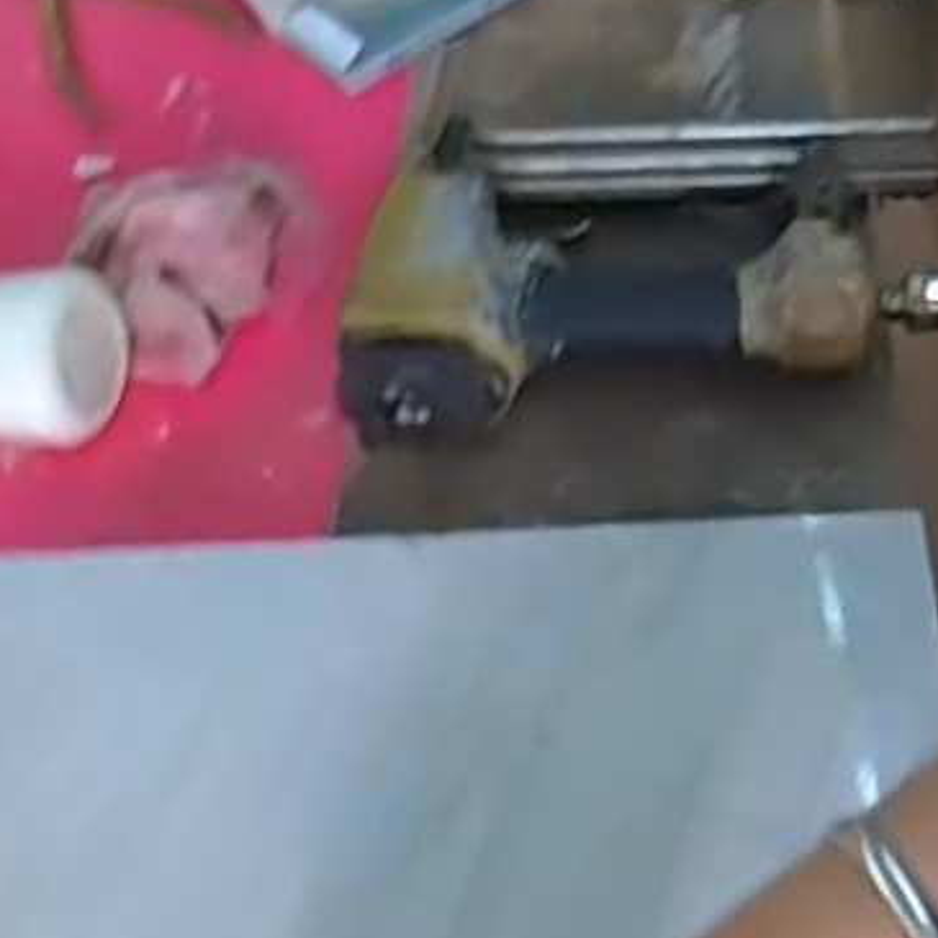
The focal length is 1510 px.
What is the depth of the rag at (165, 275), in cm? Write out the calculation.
Endpoints: (178, 170), (178, 388)
True size ≈ 9.0 cm
Apparent size = 388 − 170 = 218 px
Depth = focal length × true size / apparent size = 1510 × 9.0 / 218 = 62.3 cm
